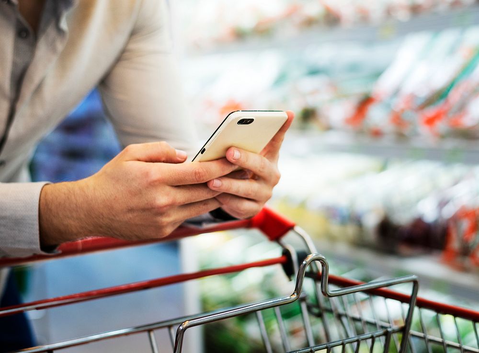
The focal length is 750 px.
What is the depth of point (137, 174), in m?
0.735
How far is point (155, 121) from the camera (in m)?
0.948
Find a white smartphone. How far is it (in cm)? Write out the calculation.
Position in the image: (242, 133)
Edges: (191, 161), (286, 114)
Size in pixels = √((286 - 191)² + (161 - 114)²) = 106 px
Actual size ≈ 10.5 cm
Depth = focal length × actual size / size in pixels = 750 × 10.5 / 106 = 74.3 cm
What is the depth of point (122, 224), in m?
0.772
